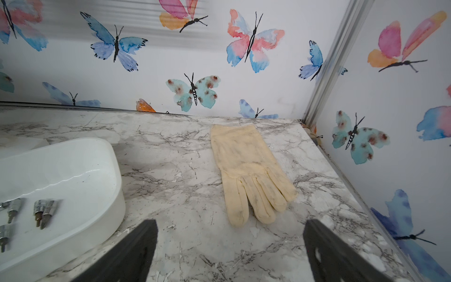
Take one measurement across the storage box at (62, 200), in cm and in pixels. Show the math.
Physical size ≈ 16.4 cm
Edge pixels: (62, 142), (62, 265)
Apparent size = 265 - 142 = 123 px
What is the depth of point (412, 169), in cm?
27.6
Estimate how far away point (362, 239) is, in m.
0.25
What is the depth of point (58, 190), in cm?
25.8
